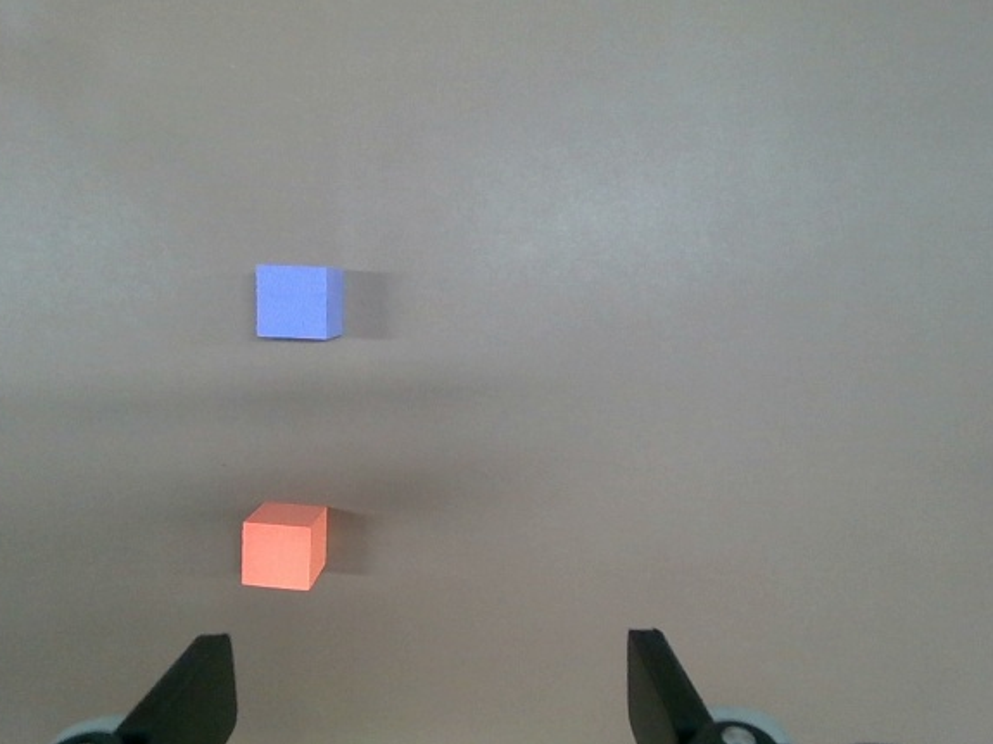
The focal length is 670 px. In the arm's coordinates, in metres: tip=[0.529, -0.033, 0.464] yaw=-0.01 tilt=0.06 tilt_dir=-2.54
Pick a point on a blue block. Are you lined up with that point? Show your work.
Blue block: at (301, 301)
Where the gripper would land: (485, 387)
Gap right in the picture ≈ -0.149 m
Gap up in the picture ≈ 0.083 m
Picture right, in the arm's axes = (cos(yaw), sin(yaw)) = (cos(-0.01), sin(-0.01)) = (1.000, -0.010)
Picture up, in the arm's axes = (-sin(yaw), cos(yaw)) = (0.010, 1.000)
Move = gap right × picture right + gap up × picture up = -0.149 × (1.000, -0.010) + 0.083 × (0.010, 1.000) = (-0.148, 0.084) m
New position = tip + move = (0.529, -0.033) + (-0.148, 0.084) = (0.381, 0.051) m
Length of the move = √((-0.148)² + 0.084²) = 0.170 m
Lined up (within 0.02 m)? 0.170 ≥ 0.02, so no
